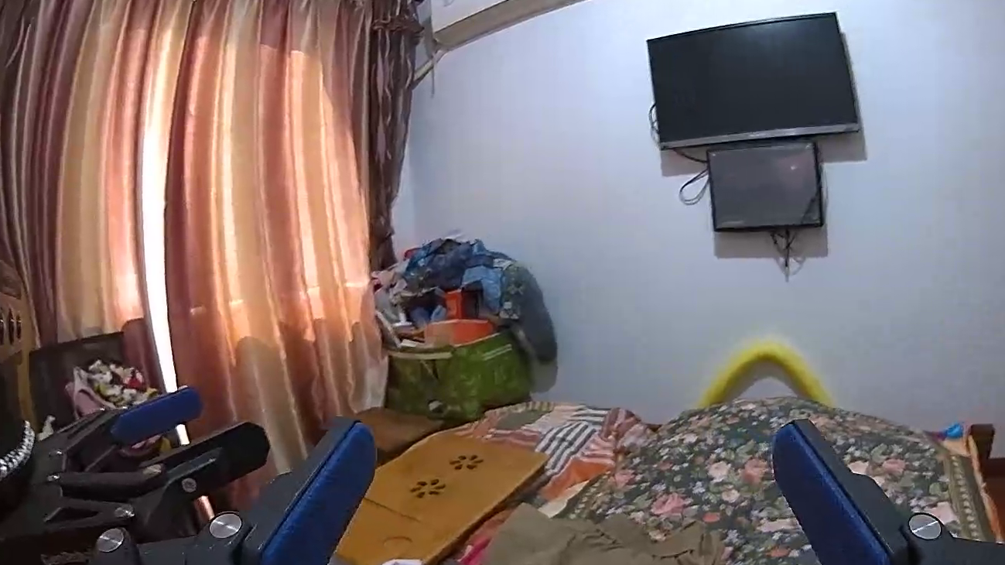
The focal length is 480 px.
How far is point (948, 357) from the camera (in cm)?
129.4
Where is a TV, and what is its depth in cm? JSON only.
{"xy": [777, 77], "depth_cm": 141.6}
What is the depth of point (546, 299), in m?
2.044
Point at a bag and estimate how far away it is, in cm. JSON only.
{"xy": [446, 381], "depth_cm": 176.5}
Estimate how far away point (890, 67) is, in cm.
126.3
